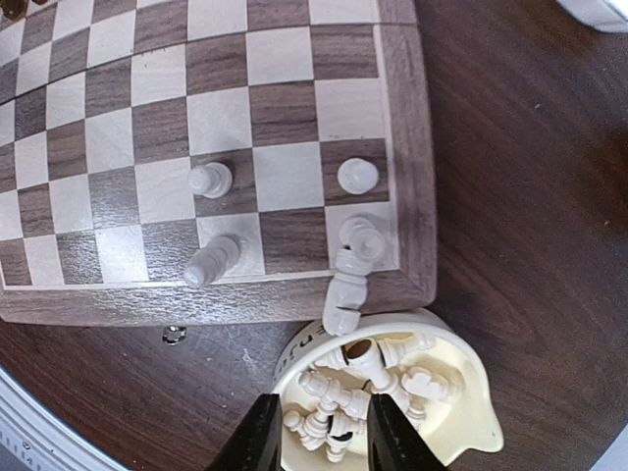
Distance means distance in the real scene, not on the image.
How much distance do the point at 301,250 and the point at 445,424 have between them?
0.150 m

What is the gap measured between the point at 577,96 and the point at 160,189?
27.2 cm

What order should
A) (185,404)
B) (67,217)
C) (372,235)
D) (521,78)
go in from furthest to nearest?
(185,404) > (521,78) > (67,217) > (372,235)

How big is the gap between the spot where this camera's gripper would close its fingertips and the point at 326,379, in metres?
0.079

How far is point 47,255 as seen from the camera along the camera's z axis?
0.150m

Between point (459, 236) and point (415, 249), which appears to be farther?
point (459, 236)

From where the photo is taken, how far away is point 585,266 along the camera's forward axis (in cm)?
19.0

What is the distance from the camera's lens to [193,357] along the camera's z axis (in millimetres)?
187

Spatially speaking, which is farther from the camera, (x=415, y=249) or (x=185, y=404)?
(x=185, y=404)

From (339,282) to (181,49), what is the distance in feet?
0.444

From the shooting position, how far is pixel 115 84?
0.138 meters

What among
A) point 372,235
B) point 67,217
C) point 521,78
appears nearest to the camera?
point 372,235

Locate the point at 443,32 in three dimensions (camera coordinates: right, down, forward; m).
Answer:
(0.074, -0.119, 0.165)

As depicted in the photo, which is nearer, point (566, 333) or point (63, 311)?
point (63, 311)

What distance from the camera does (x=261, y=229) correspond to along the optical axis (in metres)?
0.153

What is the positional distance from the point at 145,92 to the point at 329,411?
7.74 inches

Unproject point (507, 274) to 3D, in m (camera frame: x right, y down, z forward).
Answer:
(0.120, 0.026, 0.187)

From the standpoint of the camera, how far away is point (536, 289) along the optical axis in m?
0.190

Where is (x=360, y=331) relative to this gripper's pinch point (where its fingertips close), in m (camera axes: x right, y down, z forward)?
(0.018, -0.009, 0.056)

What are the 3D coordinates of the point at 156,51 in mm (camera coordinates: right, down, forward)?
(-81, -91, 137)

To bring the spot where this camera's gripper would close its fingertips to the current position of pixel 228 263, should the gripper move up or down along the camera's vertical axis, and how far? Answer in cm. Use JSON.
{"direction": "up", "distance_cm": 4.1}

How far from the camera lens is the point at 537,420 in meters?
0.209

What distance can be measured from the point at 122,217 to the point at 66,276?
2.20 inches

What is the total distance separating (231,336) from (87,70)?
17.4 centimetres

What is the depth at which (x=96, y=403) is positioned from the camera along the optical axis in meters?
0.191

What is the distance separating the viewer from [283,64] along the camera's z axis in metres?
0.141

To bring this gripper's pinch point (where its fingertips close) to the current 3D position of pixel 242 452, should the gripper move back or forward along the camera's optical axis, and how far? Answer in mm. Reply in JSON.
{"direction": "back", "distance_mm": 30}
